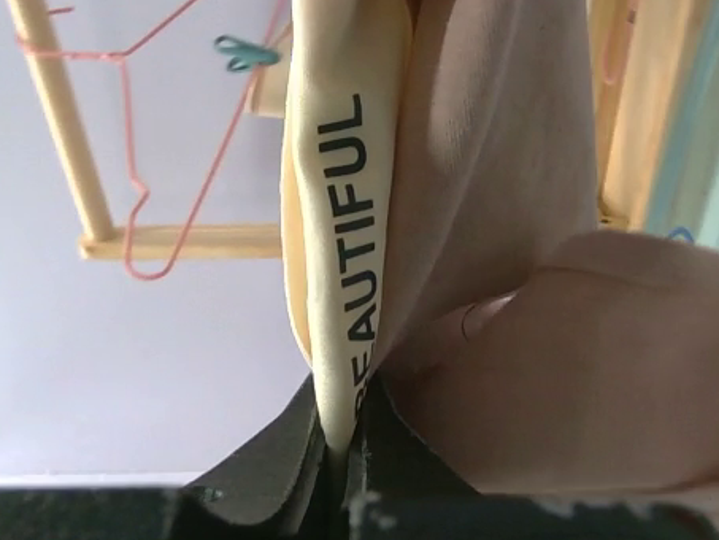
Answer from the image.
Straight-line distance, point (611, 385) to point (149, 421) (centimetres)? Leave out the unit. 85.7
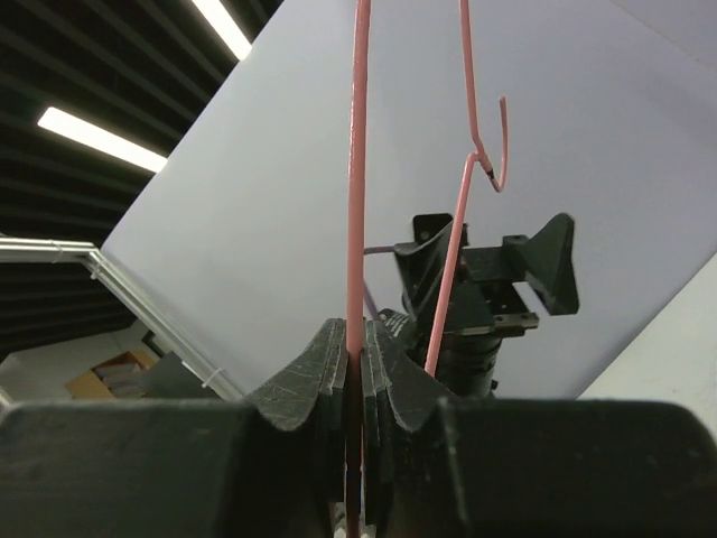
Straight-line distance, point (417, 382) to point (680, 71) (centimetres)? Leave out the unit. 96.9
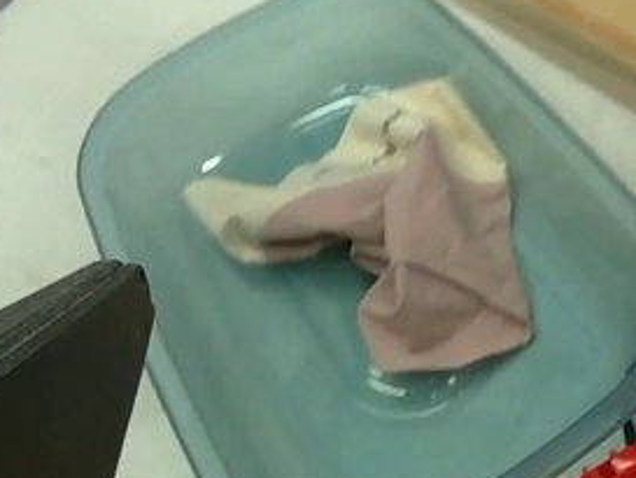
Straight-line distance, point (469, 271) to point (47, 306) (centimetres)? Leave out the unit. 40.3
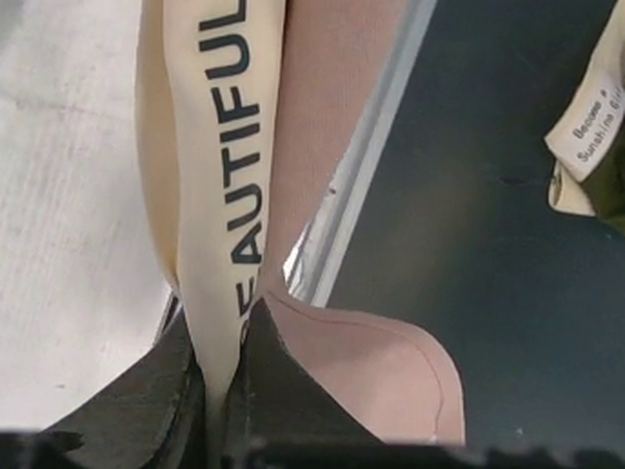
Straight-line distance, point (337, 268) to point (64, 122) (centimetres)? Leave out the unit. 17.7
